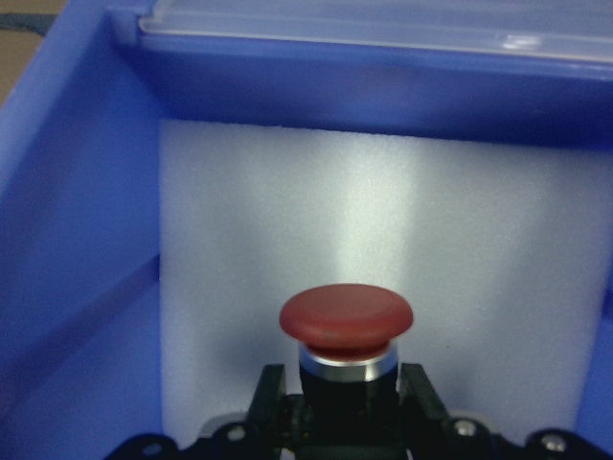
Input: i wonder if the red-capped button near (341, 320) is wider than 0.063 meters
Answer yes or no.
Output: no
